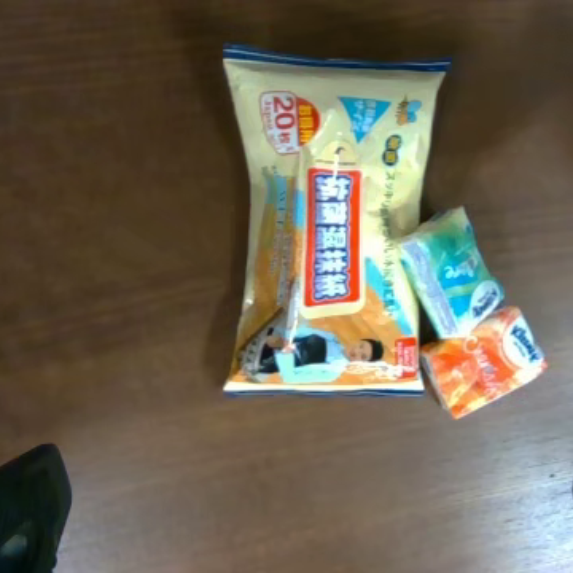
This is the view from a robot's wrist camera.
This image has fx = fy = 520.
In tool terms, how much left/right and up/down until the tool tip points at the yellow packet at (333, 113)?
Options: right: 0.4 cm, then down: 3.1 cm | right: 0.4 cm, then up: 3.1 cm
right: 0.4 cm, then up: 3.1 cm
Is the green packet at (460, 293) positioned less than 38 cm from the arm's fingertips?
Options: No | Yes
Yes
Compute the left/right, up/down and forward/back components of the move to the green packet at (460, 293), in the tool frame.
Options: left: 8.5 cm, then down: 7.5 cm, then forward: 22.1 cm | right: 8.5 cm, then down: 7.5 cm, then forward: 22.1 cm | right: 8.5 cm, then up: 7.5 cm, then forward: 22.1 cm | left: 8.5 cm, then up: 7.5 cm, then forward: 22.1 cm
right: 8.5 cm, then down: 7.5 cm, then forward: 22.1 cm
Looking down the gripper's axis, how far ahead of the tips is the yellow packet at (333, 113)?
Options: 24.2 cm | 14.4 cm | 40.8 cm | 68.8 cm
24.2 cm
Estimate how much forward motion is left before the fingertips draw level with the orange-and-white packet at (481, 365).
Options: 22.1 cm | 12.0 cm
22.1 cm
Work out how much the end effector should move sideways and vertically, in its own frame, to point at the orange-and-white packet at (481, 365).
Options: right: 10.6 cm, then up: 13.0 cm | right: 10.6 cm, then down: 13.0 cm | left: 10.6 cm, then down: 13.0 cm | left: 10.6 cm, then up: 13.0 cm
right: 10.6 cm, then down: 13.0 cm
